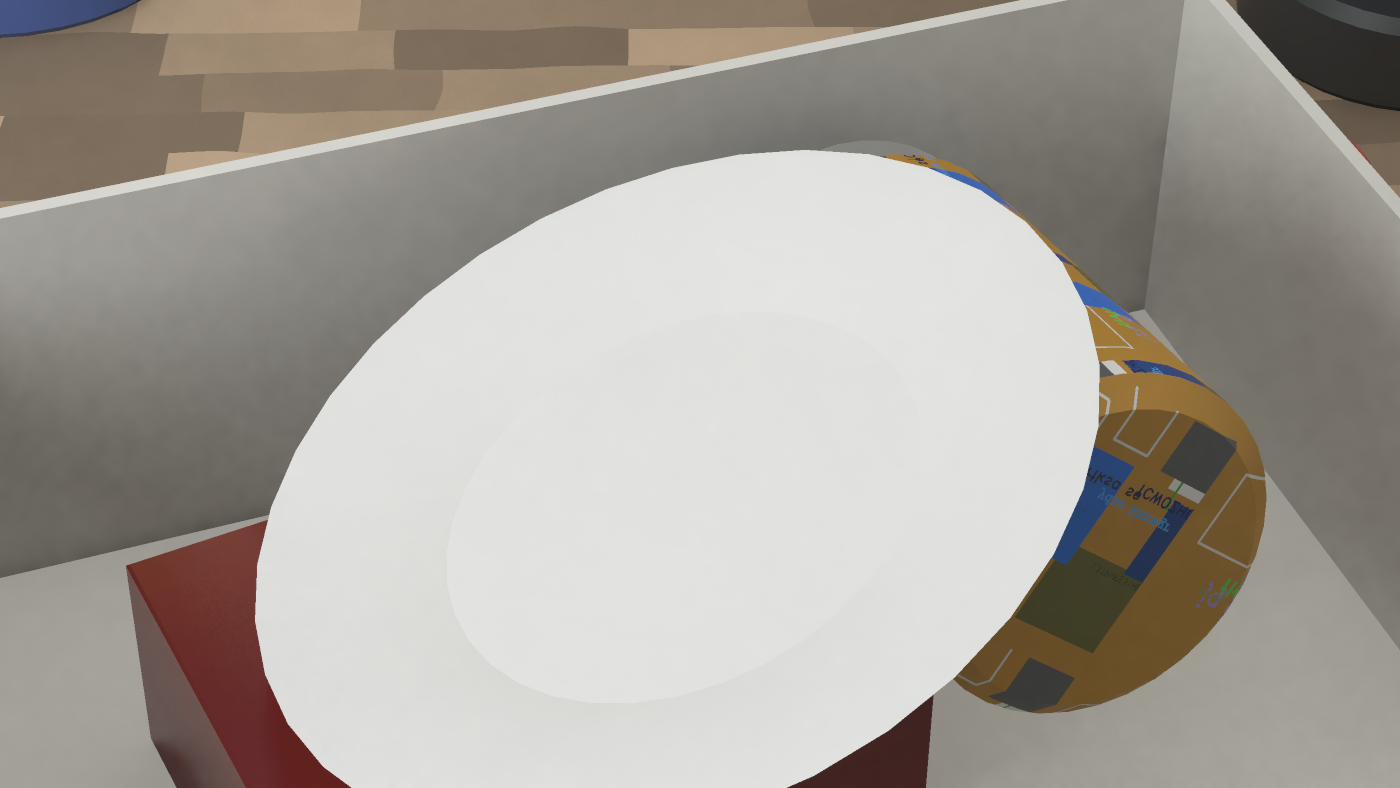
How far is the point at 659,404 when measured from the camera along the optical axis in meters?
0.753

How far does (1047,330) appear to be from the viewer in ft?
2.334

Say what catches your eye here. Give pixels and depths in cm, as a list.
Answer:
- plate [682,484]: 73.2 cm

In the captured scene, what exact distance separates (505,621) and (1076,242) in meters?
0.270

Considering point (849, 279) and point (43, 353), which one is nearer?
point (849, 279)

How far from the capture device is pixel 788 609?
0.695 meters

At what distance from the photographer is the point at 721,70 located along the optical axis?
83.9 centimetres

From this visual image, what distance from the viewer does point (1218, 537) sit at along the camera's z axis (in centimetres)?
73.7

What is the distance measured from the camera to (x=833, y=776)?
2.519ft

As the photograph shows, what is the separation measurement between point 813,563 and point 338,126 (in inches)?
14.58

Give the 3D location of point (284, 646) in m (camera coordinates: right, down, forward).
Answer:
(-0.094, 0.057, 0.727)

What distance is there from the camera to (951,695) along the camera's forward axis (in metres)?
0.831

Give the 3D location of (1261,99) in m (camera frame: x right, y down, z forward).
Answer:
(0.148, -0.078, 0.850)

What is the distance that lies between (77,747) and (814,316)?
0.727ft

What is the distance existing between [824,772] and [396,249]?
0.183 m

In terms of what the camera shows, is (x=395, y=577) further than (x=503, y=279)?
No

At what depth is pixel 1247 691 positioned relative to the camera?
0.833 m

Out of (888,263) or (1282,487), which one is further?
(1282,487)
